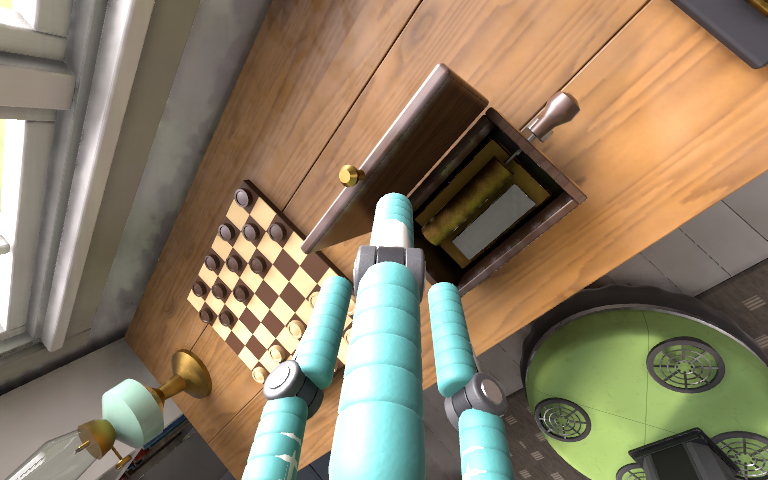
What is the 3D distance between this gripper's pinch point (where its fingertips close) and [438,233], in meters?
0.217

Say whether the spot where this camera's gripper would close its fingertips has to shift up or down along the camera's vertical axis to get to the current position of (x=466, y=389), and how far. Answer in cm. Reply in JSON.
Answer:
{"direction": "down", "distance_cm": 3.0}

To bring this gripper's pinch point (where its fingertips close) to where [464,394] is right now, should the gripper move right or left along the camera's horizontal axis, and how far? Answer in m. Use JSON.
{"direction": "right", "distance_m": 0.023}

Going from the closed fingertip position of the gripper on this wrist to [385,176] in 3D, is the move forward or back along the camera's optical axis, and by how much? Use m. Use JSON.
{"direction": "forward", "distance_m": 0.107}

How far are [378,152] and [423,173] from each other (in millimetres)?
102

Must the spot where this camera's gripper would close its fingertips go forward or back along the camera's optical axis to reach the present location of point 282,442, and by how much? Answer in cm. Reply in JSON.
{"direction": "back", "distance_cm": 4.1}

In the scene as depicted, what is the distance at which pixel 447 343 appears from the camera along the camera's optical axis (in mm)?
117

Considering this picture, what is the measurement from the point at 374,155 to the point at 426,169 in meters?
0.099

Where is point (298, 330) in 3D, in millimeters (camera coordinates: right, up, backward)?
(-134, -142, -516)

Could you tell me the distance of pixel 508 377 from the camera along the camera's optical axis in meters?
1.199

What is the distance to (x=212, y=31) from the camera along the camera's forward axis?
451 millimetres

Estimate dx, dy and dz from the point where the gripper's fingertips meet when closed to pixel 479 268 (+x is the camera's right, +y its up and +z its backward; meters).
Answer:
(0.096, -0.012, -0.210)

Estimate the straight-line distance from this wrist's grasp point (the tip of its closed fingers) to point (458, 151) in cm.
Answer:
20.3

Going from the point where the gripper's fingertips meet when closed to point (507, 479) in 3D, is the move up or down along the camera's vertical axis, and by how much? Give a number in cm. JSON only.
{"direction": "down", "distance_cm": 4.4}

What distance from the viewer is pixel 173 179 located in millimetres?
613

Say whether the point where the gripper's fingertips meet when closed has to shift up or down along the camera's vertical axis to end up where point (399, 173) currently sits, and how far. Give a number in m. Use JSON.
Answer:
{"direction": "up", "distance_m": 0.069}

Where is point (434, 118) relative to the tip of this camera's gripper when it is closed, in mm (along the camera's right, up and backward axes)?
(31, 97, -84)

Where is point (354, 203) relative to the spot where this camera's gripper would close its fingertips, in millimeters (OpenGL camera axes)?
(-24, 44, -107)

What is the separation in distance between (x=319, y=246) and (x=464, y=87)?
154 millimetres

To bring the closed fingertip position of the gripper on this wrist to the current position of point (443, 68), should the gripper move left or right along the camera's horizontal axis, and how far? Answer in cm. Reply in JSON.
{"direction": "right", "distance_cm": 3.0}
